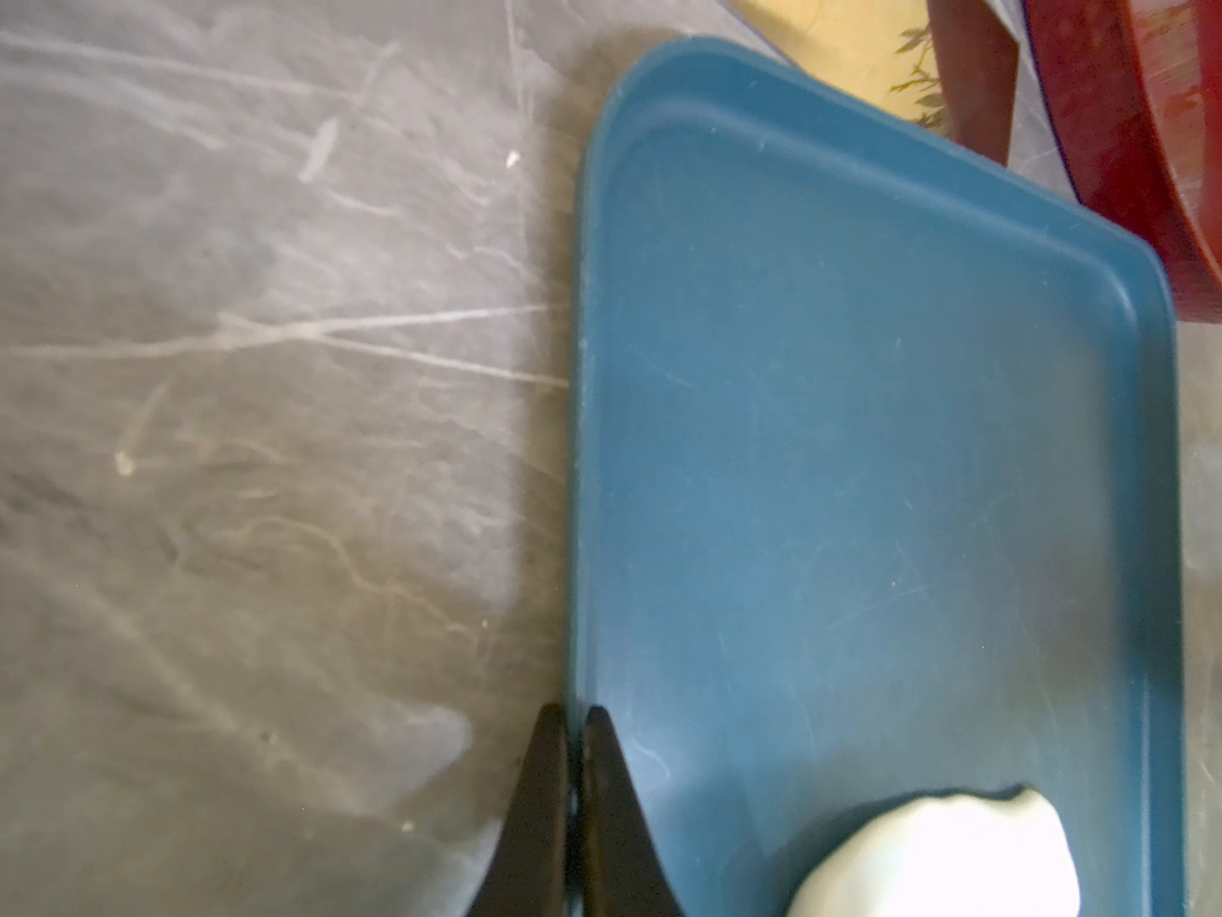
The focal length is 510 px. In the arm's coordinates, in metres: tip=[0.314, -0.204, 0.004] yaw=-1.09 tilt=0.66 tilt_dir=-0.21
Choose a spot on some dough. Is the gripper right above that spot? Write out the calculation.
Dough: at (937, 858)
Where the gripper would land: (560, 728)
Offset right in the image ≈ 0.105 m
Offset up in the image ≈ -0.051 m
Image right, in the arm's axes = (cos(yaw), sin(yaw)) = (cos(-1.09), sin(-1.09)) = (0.462, -0.887)
Image up, in the arm's axes = (-sin(yaw), cos(yaw)) = (0.887, 0.462)
Move = offset right × image right + offset up × image up = 0.105 × (0.462, -0.887) + (-0.051) × (0.887, 0.462) = (0.003, -0.117) m
Goal = tip + move = (0.314, -0.204) + (0.003, -0.117) = (0.317, -0.321) m
Length of the move = √(0.003² + (-0.117)²) = 0.117 m
Lined up (within 0.02 m)? 0.117 ≥ 0.02, so no
